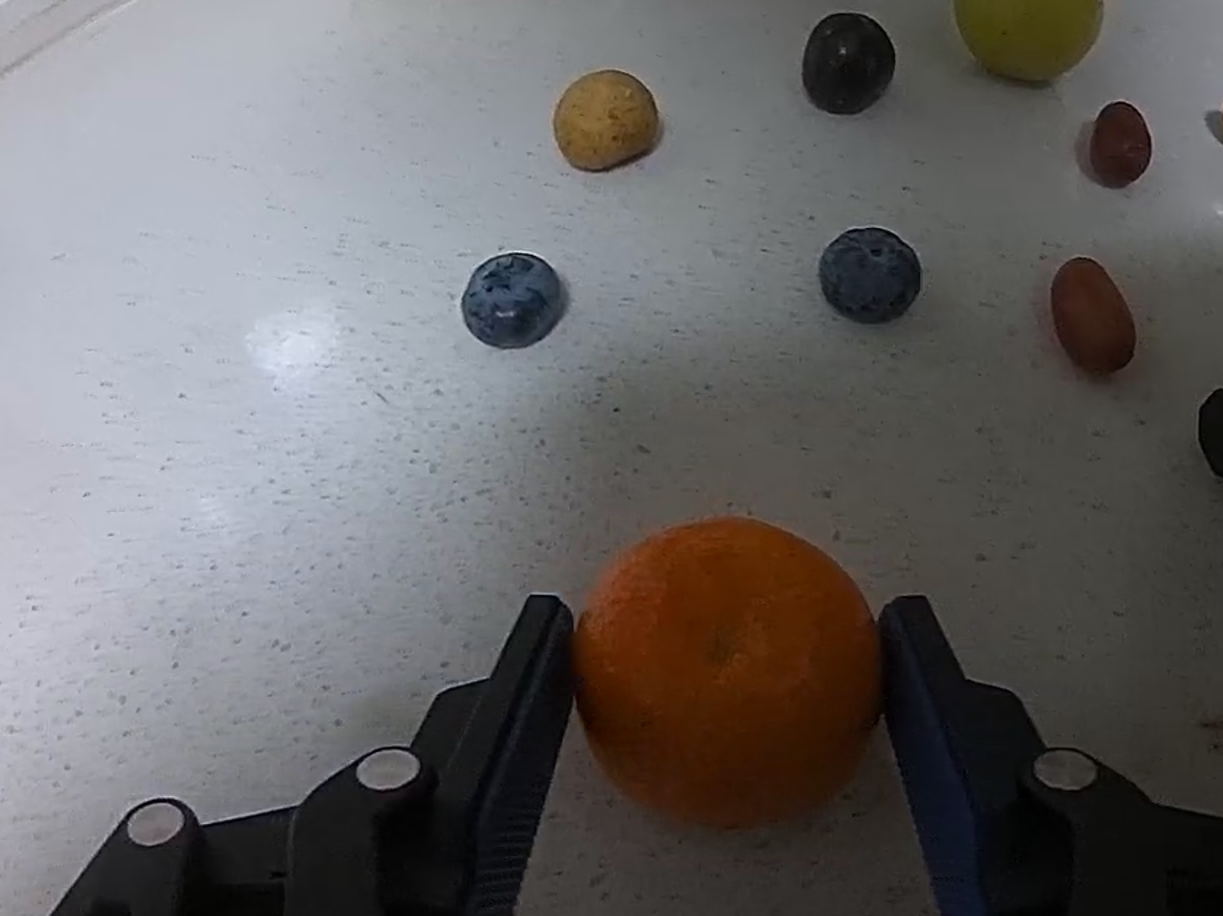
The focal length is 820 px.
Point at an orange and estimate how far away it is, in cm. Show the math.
Pixel: (722, 654)
Edge pixels: (577, 689), (879, 656)
Span in pixels = √((879 − 577)² + (689 − 656)²) = 304 px
Actual span ≈ 4.1 cm
Distance from the camera = focal length × actual span ÷ span in pixels = 820 × 4.1 ÷ 304 = 11.1 cm
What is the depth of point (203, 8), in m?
0.310
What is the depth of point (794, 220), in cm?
20.0
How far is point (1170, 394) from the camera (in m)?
0.168
